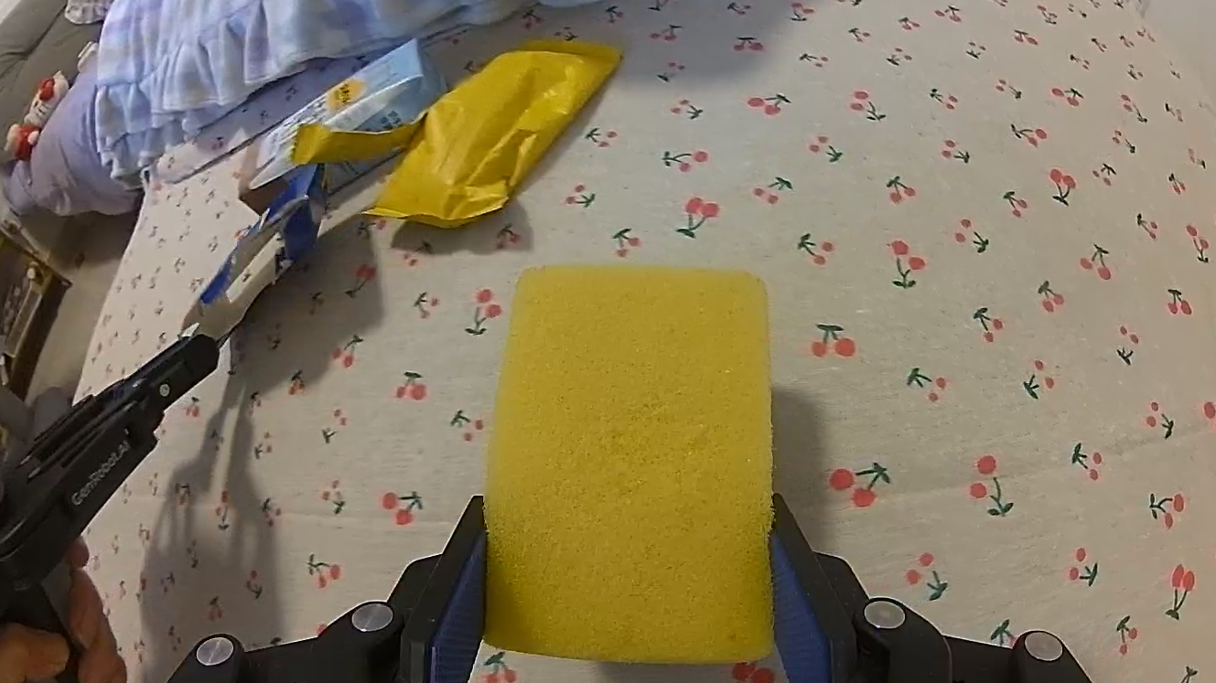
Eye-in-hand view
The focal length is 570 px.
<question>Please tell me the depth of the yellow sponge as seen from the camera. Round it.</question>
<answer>Somewhere near 0.11 m.</answer>
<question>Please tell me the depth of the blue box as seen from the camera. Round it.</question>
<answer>Somewhere near 0.23 m.</answer>
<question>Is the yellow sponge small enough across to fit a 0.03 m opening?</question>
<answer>no</answer>
